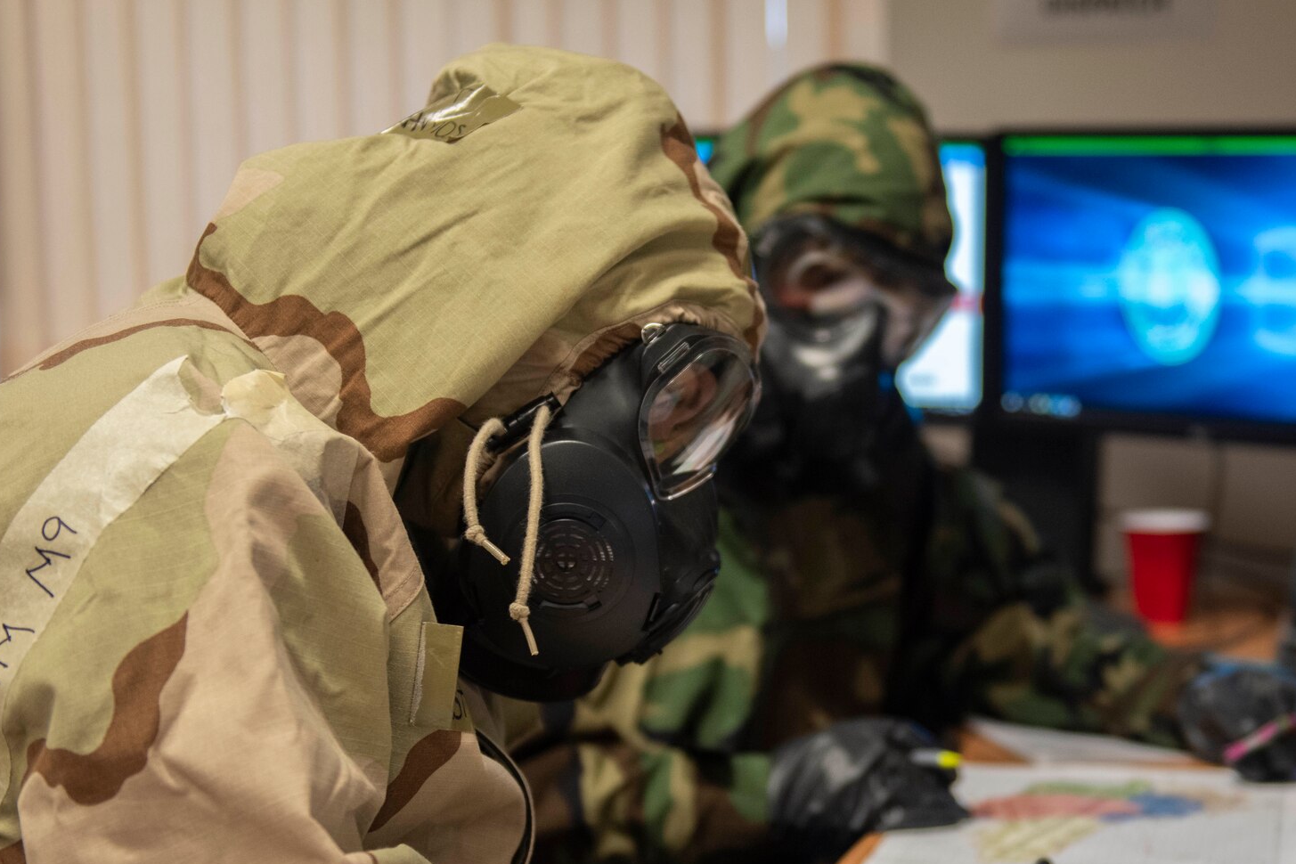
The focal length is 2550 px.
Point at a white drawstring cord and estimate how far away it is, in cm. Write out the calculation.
Pixel: (531, 526)
Edges: (529, 653), (543, 403)
Apparent span = √((543 − 529)² + (653 − 403)²) = 250 px
Physical span ≈ 13.8 cm
Depth = focal length × physical span ÷ apparent span = 2550 × 13.8 ÷ 250 = 140.8 cm
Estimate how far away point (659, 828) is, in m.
2.086
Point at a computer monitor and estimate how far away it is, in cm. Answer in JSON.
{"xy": [1218, 282], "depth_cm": 270.4}
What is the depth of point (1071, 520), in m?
2.904
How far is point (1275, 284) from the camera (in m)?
2.669
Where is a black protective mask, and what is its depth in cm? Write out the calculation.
Pixel: (599, 519)
Edges: (488, 687), (720, 334)
Apparent span = √((720 − 488)² + (687 − 334)²) = 422 px
Physical span ≈ 24.2 cm
Depth = focal length × physical span ÷ apparent span = 2550 × 24.2 ÷ 422 = 146.2 cm
